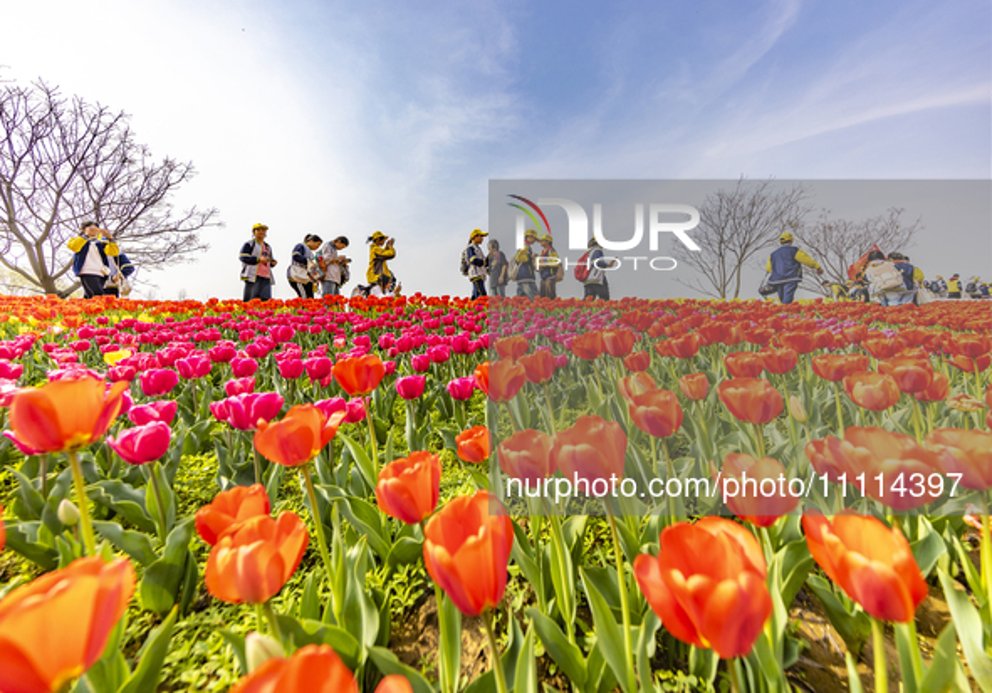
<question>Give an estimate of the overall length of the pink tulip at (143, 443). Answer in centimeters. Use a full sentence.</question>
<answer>Based on the photo, the length of the pink tulip at (143, 443) is estimated at 5.7 cm.</answer>
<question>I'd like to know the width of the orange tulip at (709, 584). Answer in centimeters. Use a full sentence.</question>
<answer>The orange tulip at (709, 584) is roughly 6.1 cm across.</answer>
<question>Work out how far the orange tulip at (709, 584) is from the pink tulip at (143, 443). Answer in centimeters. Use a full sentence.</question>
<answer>The vector from the orange tulip at (709, 584) to the pink tulip at (143, 443) has a length of 50.0 cm.</answer>
